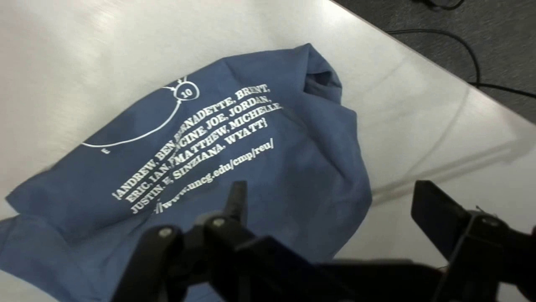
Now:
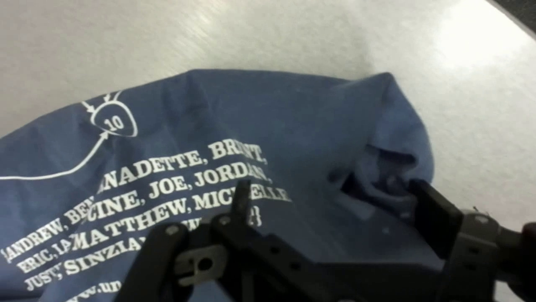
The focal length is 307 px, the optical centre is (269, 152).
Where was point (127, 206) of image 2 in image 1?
[200, 134]
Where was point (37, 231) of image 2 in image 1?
[139, 171]
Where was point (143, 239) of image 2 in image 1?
[210, 151]
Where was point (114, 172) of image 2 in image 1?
[190, 118]
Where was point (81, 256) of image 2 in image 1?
[182, 167]
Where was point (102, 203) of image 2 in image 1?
[188, 135]
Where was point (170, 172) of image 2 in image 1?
[216, 113]
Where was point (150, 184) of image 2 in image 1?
[206, 122]
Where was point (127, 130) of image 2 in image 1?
[192, 95]
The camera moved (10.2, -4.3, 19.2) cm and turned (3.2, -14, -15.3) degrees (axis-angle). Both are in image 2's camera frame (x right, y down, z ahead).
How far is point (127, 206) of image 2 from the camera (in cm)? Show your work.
In image 1: (200, 134)
Lens distortion: small
Corrected for the turn = (200, 134) rotated by (-3.2, 14, 15.3) degrees = (280, 144)
Shift in x = 280 − 127 = 153 px
Pixels from centre = 280 − 269 = 11 px
Depth = (focal length × move right − pixels from centre × move ahead) ÷ shift = (307 × 10.2 − 11 × 19.2) ÷ 153 = (3131.4 − 211.2) ÷ 153 = 2920.2 ÷ 153 = 19.1 cm
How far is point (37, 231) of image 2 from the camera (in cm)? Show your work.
In image 1: (139, 171)
Lens distortion: small
Corrected for the turn = (139, 171) rotated by (-3.2, 14, 15.3) degrees = (217, 163)
Shift in x = 217 − 37 = 180 px
Pixels from centre = 217 − 269 = -52 px
Depth = (focal length × move right − pixels from centre × move ahead) ÷ shift = (307 × 10.2 − (-52) × 19.2) ÷ 180 = (3131.4 − (-998.4)) ÷ 180 = 4129.8 ÷ 180 = 22.9 cm
